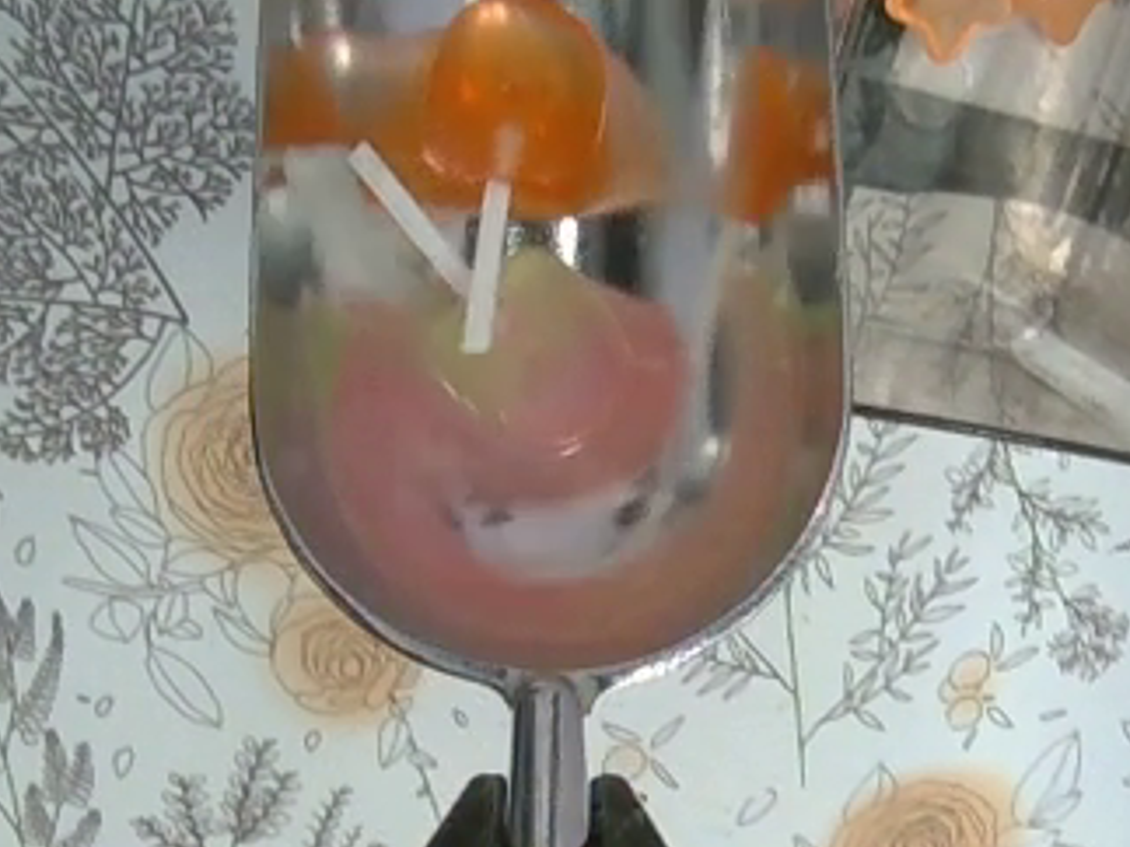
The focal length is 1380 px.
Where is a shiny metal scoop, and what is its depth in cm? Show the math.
Position in the image: (551, 393)
Edges: (253, 351), (844, 351)
Apparent size = 844 − 253 = 591 px
Actual size ≈ 5.7 cm
Depth = focal length × actual size ÷ apparent size = 1380 × 5.7 ÷ 591 = 13.3 cm
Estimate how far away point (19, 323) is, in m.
0.23
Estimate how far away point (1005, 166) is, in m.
0.24
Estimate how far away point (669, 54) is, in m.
0.12
